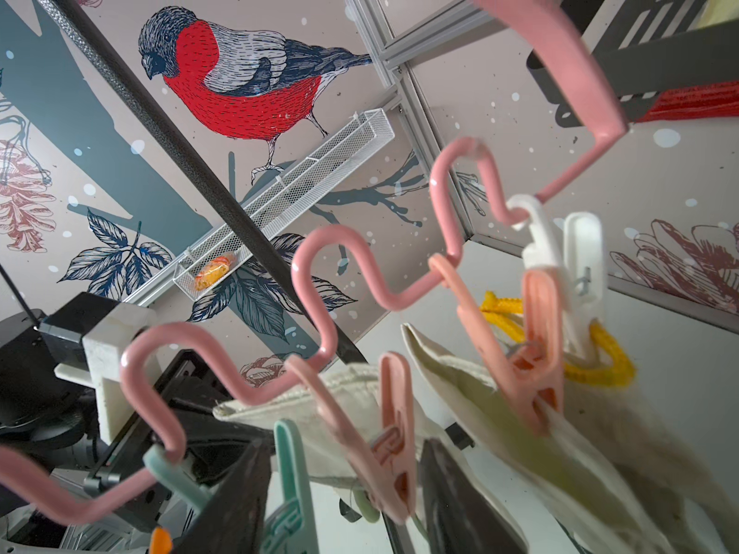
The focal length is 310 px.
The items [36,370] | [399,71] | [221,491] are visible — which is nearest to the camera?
[221,491]

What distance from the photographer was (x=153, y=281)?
0.555 metres

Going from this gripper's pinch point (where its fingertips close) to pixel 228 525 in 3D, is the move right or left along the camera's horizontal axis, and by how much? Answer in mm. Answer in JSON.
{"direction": "left", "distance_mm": 22}

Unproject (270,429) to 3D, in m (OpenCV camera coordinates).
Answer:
(-0.066, 0.094, 0.201)

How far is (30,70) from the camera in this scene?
0.412m

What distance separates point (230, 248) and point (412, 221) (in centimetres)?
43.4

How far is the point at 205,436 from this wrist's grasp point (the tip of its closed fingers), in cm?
14.6

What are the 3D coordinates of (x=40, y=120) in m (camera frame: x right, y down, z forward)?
(-0.509, -0.226, 0.432)

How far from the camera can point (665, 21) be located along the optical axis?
254 millimetres

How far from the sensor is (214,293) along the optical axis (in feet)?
2.046

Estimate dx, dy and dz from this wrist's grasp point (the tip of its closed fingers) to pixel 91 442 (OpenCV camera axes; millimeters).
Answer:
(-196, 63, 115)

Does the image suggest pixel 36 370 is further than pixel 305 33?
No

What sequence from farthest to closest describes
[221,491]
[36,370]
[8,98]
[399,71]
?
1. [399,71]
2. [8,98]
3. [36,370]
4. [221,491]

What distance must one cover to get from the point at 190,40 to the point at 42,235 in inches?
15.45

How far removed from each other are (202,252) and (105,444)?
387mm

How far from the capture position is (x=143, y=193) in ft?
1.701

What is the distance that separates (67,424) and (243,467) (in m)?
0.232

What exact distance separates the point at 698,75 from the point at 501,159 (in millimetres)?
429

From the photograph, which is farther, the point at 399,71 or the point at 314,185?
the point at 399,71

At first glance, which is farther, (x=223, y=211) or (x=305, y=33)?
(x=305, y=33)

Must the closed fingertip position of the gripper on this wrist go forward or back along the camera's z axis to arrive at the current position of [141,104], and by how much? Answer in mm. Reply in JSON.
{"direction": "forward", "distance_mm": 89}

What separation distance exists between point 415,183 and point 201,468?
0.666 metres

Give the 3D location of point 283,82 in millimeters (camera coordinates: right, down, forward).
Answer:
(-161, -338, 562)

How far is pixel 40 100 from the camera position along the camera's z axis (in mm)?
426

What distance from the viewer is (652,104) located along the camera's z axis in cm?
22.0

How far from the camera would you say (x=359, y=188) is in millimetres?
689

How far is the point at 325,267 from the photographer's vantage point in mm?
715
